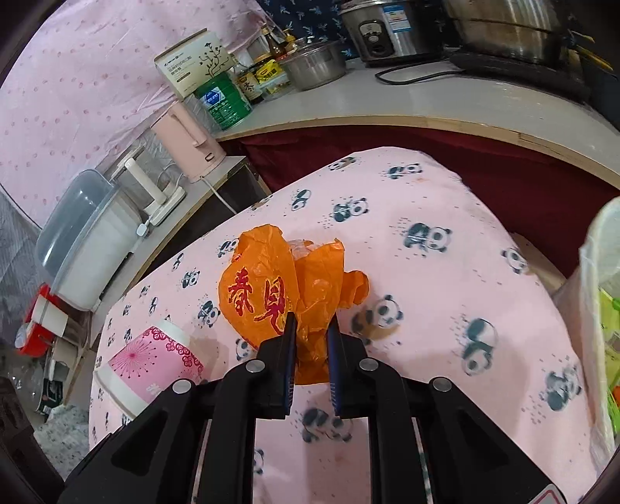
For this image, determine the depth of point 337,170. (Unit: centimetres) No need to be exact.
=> 27
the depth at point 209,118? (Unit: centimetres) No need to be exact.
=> 65
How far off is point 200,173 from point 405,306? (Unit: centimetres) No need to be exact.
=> 69
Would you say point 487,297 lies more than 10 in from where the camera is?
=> no
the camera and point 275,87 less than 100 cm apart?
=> yes
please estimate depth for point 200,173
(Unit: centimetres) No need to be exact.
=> 63
